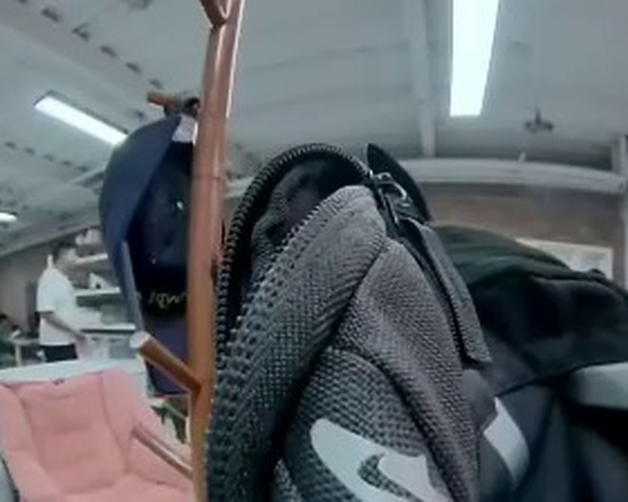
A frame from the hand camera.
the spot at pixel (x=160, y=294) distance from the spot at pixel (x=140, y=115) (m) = 3.18
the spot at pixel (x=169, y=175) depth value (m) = 0.34
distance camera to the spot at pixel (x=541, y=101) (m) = 2.46
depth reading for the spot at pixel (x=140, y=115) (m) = 2.93
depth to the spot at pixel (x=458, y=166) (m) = 3.05
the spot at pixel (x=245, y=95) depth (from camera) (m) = 2.85
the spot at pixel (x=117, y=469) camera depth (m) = 1.10
